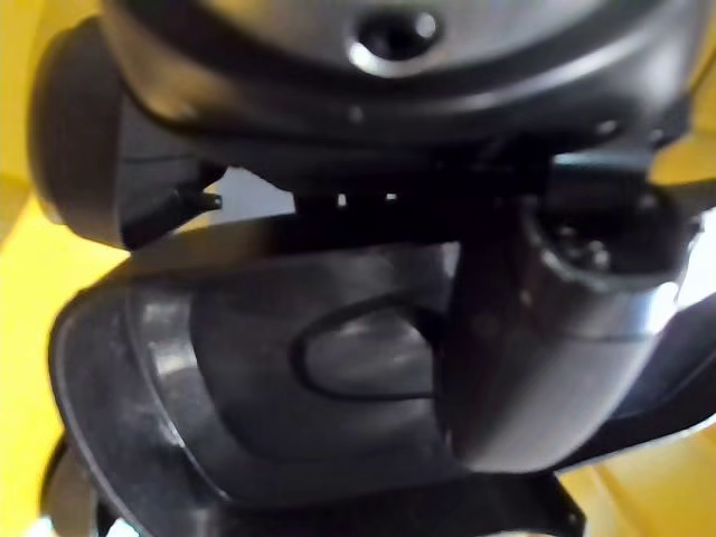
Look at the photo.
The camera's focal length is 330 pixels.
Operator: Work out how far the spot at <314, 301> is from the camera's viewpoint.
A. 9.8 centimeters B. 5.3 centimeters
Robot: A
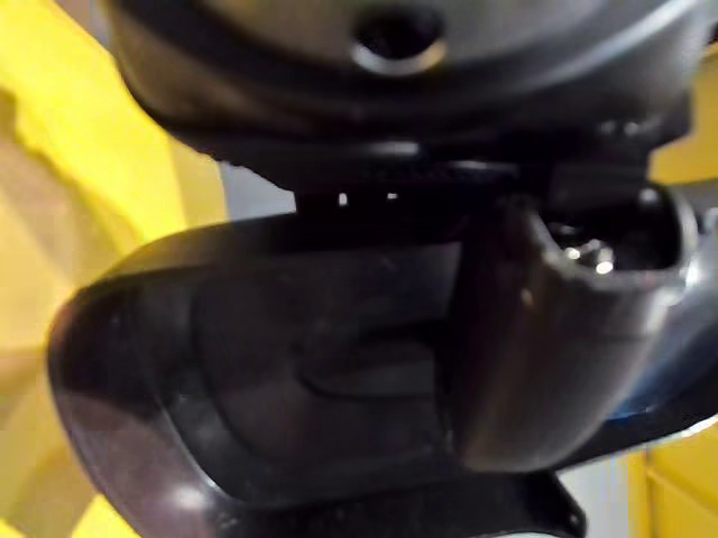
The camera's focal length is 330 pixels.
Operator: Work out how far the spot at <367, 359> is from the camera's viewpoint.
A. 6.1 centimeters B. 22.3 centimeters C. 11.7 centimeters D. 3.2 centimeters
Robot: C
